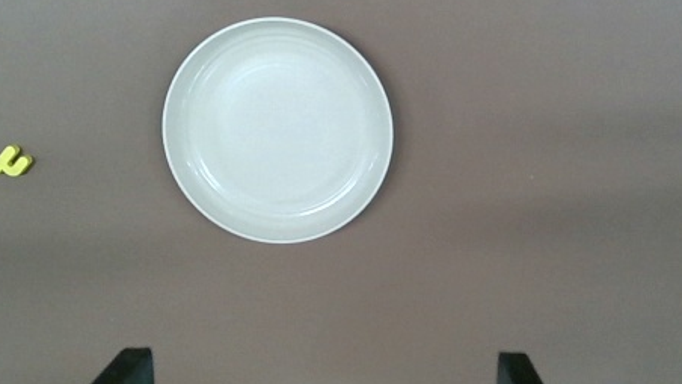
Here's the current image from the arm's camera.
> Would the beige plate at pixel (278,129) make it through a 30cm-wide passage? Answer yes or no.
Yes
